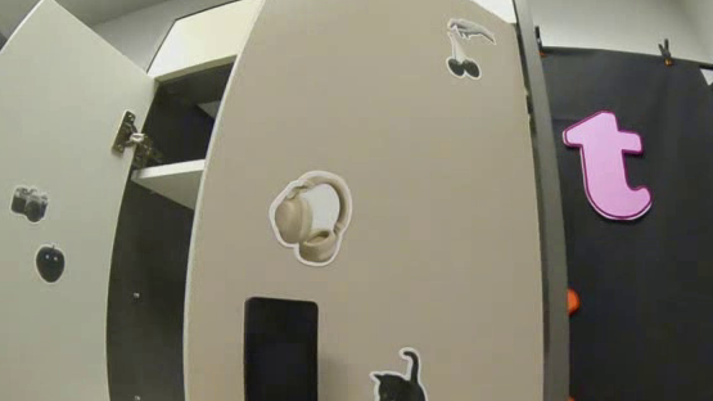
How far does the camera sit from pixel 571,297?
~25.4 inches

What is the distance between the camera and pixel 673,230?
~24.4 inches

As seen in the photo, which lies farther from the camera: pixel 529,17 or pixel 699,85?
pixel 699,85

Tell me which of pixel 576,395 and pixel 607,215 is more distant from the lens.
pixel 607,215

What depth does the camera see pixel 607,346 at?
~23.1 inches

